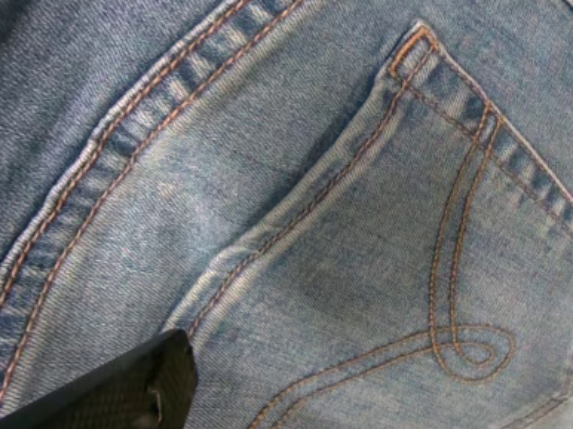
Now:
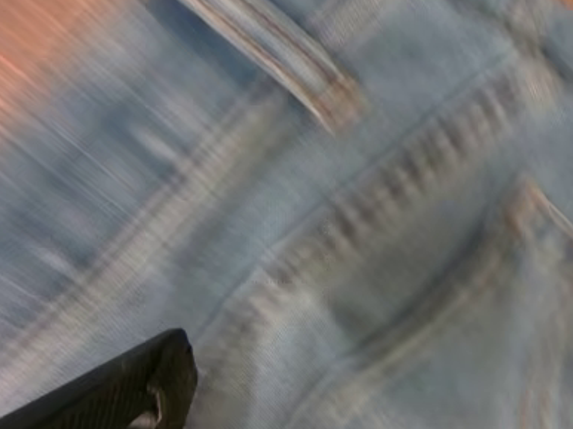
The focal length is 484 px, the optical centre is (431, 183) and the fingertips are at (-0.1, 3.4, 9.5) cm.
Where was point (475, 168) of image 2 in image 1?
[357, 11]
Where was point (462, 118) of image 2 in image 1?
out of view
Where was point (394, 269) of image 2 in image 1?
[265, 139]
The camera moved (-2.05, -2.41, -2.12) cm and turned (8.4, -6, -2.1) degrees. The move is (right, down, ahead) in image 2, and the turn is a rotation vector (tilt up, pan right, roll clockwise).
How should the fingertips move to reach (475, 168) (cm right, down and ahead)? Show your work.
Same point in image 1: (357, 11)
Lens distortion: small
Without the rotation = (357, 11) rotated by (-8.4, 6, 2.1) degrees = (415, 87)
Parallax in y = 87 - 168 = -81 px
Pixels from centre = 87 - 183 = -96 px
Depth = (focal length × move down - pixels from centre × move ahead) / parallax = (484 × (-2.41) - (-96) × (-2.12)) / (-81) = (-1166.44 - 203.52) / (-81) = -1369.96 / (-81) = 16.9 cm
Right of the camera = (x - centre x) × depth / focal length = (475 - 431) × 16.9 / 484 = 1.5 cm
Down from the camera = (y - centre y) × depth / focal length = (168 - 183) × 16.9 / 484 = -0.5 cm
From the fingertips = (right, down, depth) - fingertips = (1.5, -0.5, 16.9) - (-0.1, 3.4, 9.5) = (1.6, -3.9, 7.4) cm
Would closing now pinch that exact spot? no
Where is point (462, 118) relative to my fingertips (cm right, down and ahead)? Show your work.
Same point in image 1: out of view, so can't triangulate
Depth ≈ 16.0 cm
Right of the camera = (x - centre x) × depth / focal length = (462 - 431) × 16.0 / 484 = 1.0 cm
Down from the camera = (y - centre y) × depth / focal length = (118 - 183) × 16.0 / 484 = -2.1 cm
From the fingertips = (right, down, depth) - fingertips = (1.0, -2.1, 16.0) - (-0.1, 3.4, 9.5) = (1.1, -5.5, 6.5) cm
Would closing now pinch that exact spot? no
